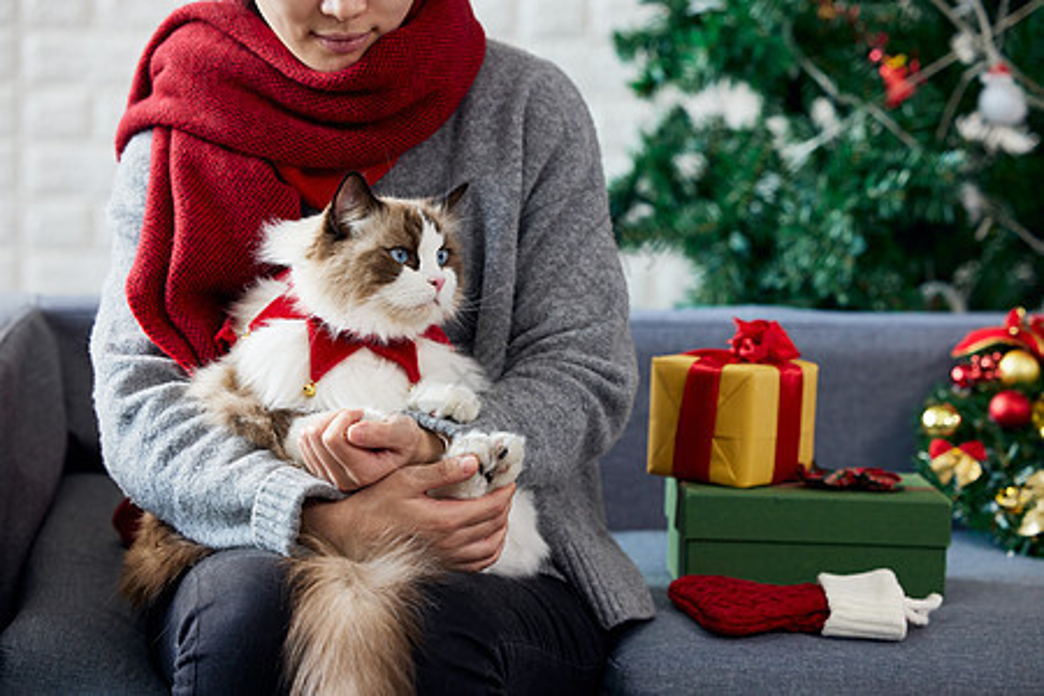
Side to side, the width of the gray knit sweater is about 50 cm.
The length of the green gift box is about 27 cm.
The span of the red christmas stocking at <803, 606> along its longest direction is 24 cm.
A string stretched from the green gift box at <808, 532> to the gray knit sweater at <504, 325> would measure 35 cm.
